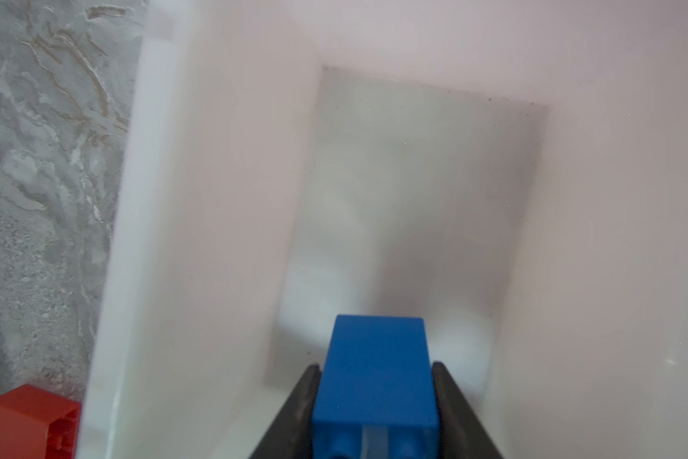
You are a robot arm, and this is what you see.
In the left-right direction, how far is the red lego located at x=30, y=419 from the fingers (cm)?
Approximately 17.2 centimeters to the left.
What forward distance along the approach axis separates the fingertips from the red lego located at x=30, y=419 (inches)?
1.2 inches ahead.
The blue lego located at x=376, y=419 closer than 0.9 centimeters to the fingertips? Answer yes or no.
no
